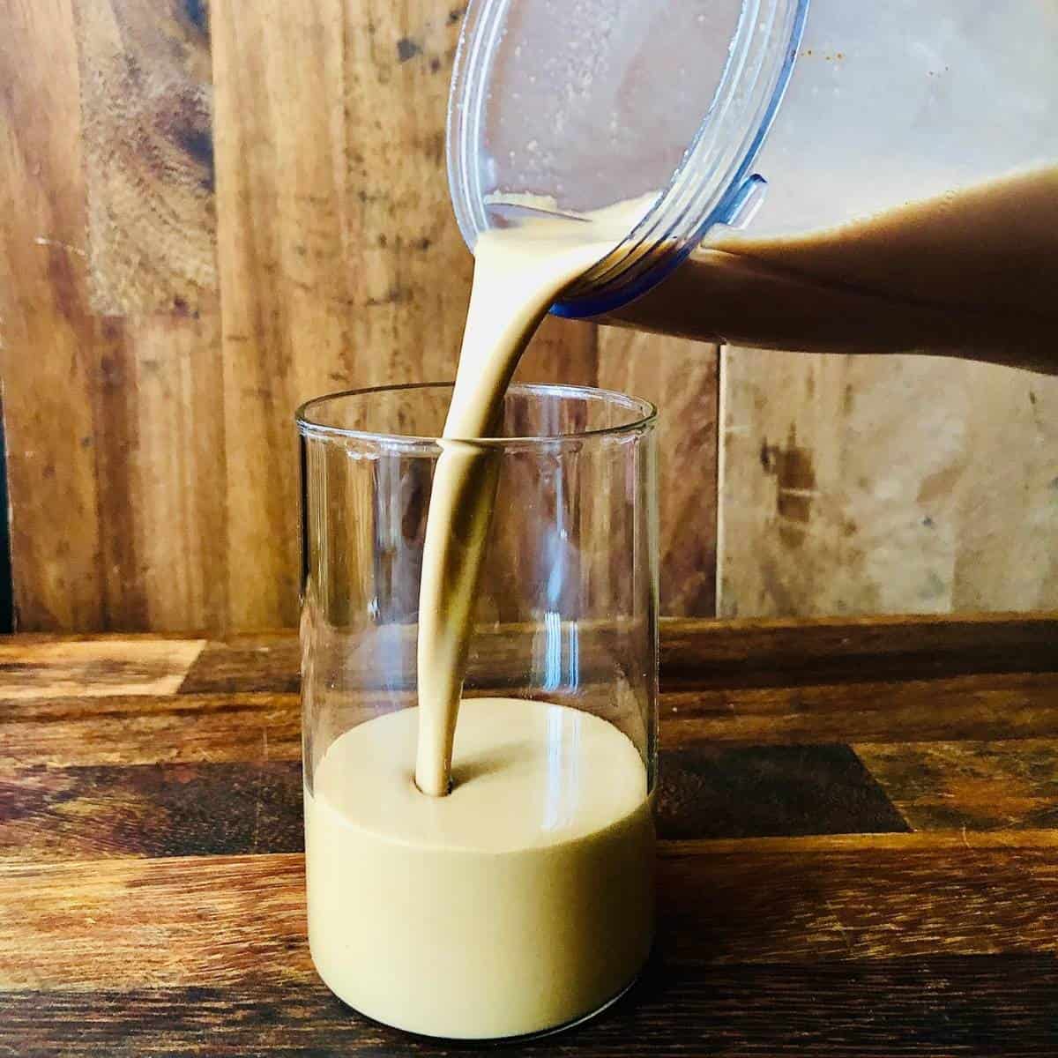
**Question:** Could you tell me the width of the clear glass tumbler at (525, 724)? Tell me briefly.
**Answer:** Something like 7.3 cm.

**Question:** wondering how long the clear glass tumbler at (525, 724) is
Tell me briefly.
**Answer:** Looks like 13.7 cm.

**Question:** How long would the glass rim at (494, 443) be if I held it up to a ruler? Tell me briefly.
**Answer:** It's about 7.5 cm long.

